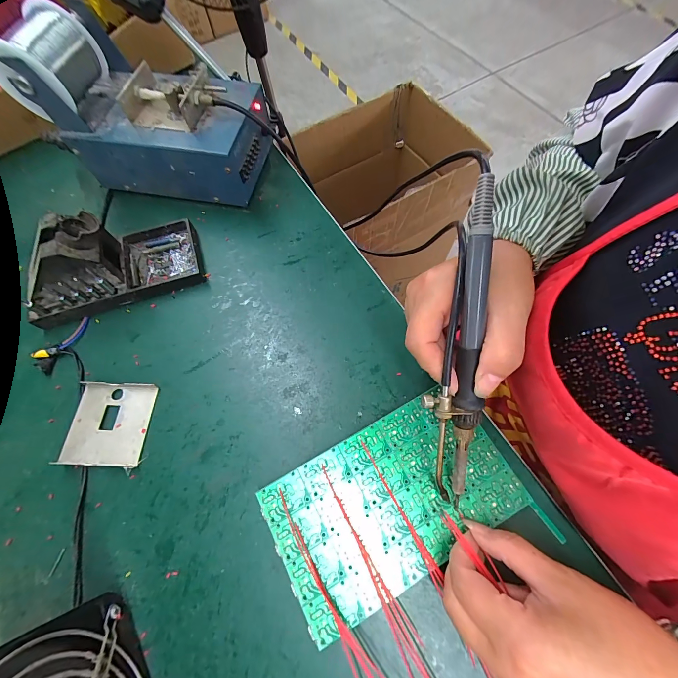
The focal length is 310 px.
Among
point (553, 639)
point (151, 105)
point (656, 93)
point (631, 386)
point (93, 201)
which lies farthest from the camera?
point (93, 201)

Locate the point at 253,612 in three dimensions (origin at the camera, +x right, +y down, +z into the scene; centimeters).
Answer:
(-6.0, 19.2, 21.9)

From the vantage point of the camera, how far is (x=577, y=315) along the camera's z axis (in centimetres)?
19.8

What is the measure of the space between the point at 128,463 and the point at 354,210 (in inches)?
36.86

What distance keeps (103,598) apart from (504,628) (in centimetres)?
25.1

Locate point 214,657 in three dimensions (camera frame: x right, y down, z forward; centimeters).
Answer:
(-8.4, 21.5, 21.0)

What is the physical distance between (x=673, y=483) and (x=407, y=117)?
92.6 centimetres

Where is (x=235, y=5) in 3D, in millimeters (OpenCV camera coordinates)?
(-248, -801, 747)

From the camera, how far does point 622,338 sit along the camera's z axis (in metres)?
0.18

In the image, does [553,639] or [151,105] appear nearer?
[553,639]

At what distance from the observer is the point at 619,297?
7.05 inches

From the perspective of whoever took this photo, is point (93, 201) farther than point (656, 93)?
Yes

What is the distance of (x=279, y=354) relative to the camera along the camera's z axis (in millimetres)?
292

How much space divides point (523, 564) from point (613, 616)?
4.0cm

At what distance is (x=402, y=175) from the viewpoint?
0.97 m

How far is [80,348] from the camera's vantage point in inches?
11.93

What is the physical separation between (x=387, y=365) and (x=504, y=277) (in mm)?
126

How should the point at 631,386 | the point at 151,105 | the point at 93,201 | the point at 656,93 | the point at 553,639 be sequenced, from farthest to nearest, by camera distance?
the point at 93,201, the point at 151,105, the point at 656,93, the point at 631,386, the point at 553,639

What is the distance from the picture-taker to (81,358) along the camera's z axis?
29.8cm

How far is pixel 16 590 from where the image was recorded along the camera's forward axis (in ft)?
0.75

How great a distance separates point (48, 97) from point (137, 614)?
1.467 ft

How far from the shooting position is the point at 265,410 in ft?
0.89

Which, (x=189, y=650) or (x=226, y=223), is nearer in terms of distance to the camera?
(x=189, y=650)
